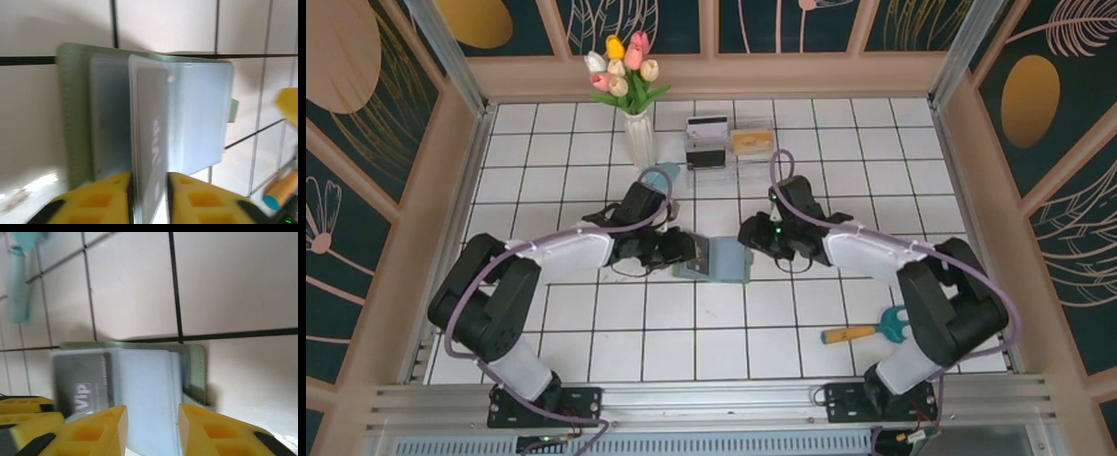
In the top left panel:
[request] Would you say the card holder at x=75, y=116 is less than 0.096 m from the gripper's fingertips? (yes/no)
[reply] yes
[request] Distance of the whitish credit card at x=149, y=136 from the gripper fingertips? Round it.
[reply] Around 2 cm, I'd say.
